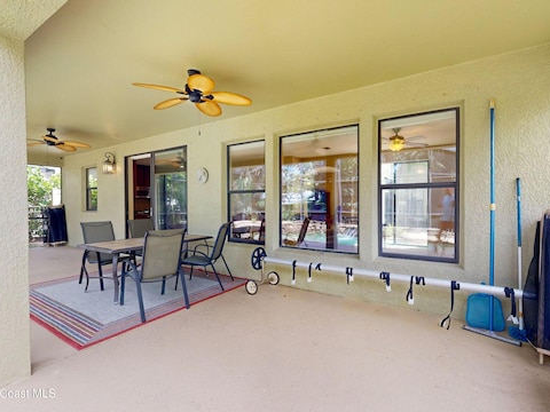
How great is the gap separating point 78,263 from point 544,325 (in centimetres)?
700

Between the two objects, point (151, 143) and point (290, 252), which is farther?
point (151, 143)

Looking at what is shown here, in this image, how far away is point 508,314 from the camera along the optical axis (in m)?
2.49

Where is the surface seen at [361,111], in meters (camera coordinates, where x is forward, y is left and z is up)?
(3.31, -1.08, 1.16)

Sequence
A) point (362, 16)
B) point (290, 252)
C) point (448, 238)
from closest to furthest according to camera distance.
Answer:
1. point (362, 16)
2. point (448, 238)
3. point (290, 252)

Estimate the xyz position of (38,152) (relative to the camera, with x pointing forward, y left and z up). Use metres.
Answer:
(7.54, 6.12, 1.39)

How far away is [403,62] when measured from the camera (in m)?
2.65

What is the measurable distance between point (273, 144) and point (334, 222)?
152 cm

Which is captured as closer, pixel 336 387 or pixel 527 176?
pixel 336 387

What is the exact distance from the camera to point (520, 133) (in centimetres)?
242

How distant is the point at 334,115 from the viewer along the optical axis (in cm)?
352

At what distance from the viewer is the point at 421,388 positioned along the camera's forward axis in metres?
1.75

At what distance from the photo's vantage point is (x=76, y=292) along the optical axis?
3.79 meters

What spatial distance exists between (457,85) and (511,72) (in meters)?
0.43

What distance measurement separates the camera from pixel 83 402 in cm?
173

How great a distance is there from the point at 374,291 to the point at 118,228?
585 centimetres

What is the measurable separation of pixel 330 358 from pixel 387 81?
294 cm

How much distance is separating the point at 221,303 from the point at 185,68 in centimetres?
264

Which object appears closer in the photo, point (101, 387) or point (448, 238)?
point (101, 387)

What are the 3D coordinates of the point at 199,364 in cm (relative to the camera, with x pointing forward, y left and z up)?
(209, 55, -119)

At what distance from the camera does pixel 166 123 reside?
16.0 ft

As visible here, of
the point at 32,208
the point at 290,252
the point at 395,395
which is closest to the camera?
the point at 395,395

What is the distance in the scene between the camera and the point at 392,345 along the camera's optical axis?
7.52ft
